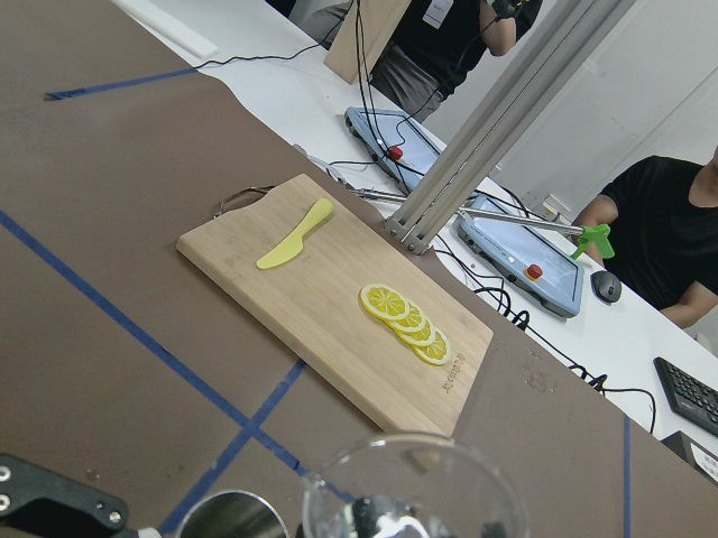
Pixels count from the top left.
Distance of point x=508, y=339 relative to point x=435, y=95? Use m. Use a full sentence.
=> Measured point to point, point x=435, y=95 and point x=508, y=339 are 1.08 m apart.
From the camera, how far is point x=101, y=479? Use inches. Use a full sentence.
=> From where the picture was taken, point x=101, y=479 is about 14 in away.
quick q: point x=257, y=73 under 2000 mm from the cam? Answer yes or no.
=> yes
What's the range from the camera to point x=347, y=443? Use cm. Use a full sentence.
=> From the viewpoint of this photo, point x=347, y=443 is 47 cm away.
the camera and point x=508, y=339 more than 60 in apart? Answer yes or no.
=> no
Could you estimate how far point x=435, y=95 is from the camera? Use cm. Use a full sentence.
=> Point x=435, y=95 has a depth from the camera of 159 cm.
